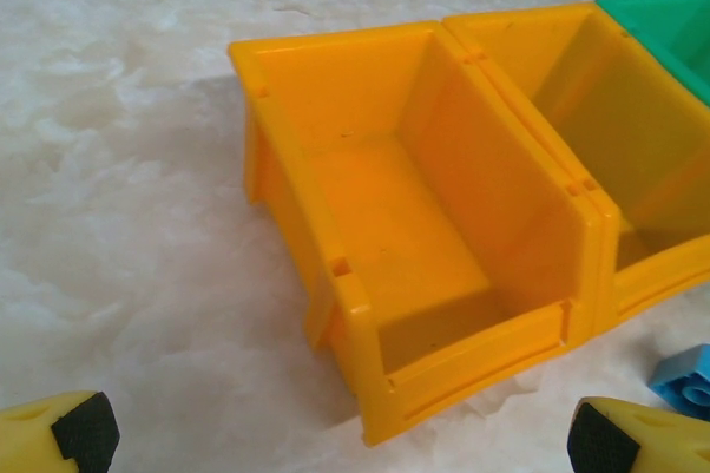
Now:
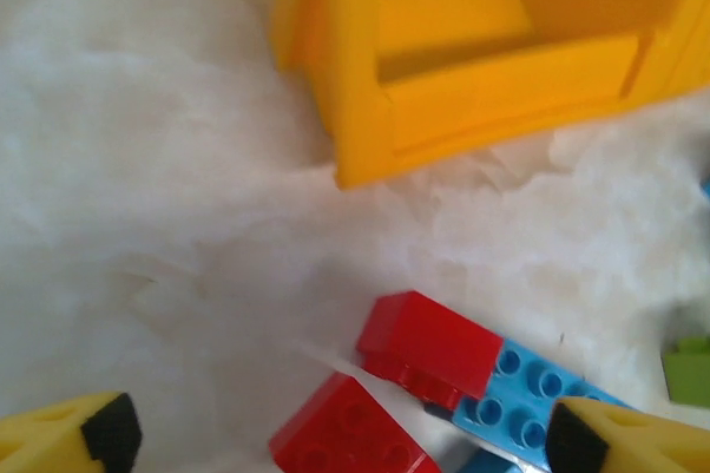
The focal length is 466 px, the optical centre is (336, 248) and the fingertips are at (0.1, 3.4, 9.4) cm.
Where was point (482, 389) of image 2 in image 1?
out of view
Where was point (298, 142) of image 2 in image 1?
[324, 402]
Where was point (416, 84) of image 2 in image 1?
[410, 370]
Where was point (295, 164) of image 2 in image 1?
[323, 421]
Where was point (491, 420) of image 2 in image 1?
out of view
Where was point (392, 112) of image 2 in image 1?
[398, 392]
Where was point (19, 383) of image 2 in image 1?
out of view
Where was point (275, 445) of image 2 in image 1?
out of view
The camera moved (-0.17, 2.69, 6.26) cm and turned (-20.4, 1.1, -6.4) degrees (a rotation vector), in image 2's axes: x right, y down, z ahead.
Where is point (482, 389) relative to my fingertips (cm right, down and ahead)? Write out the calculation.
In image 1: out of view, so can't triangulate
Depth by eye ≈ 12.9 cm
Right of the camera = (x - centre x) × depth / focal length = (482 - 336) × 12.9 / 466 = 4.0 cm
Down from the camera = (y - centre y) × depth / focal length = (389 - 248) × 12.9 / 466 = 3.9 cm
Offset = (right, down, depth) - fingertips = (4.0, 3.9, 12.9) - (0.1, 3.4, 9.4) = (3.9, 0.5, 3.5) cm
Is that point where the fingertips would close? no
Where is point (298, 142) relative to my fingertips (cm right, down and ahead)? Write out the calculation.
In image 1: (324, 402)
Lens distortion: small
Without the rotation = (324, 402) rotated by (20.4, -1.1, 6.4) degrees = (309, 229)
Disparity in y = 229 - 142 = 87 px
Pixels from centre = 229 - 248 = -19 px
Depth = (focal length × move down - pixels from centre × move ahead) / disparity = (466 × 2.69 - (-19) × 6.26) / 87 = (1253.54 - (-118.94)) / 87 = 1372.48 / 87 = 15.8 cm
Right of the camera = (x - centre x) × depth / focal length = (298 - 336) × 15.8 / 466 = -1.3 cm
Down from the camera = (y - centre y) × depth / focal length = (142 - 248) × 15.8 / 466 = -3.6 cm
Offset = (right, down, depth) - fingertips = (-1.3, -3.6, 15.8) - (0.1, 3.4, 9.4) = (-1.4, -7.0, 6.4) cm
Is that point where the fingertips would close? no
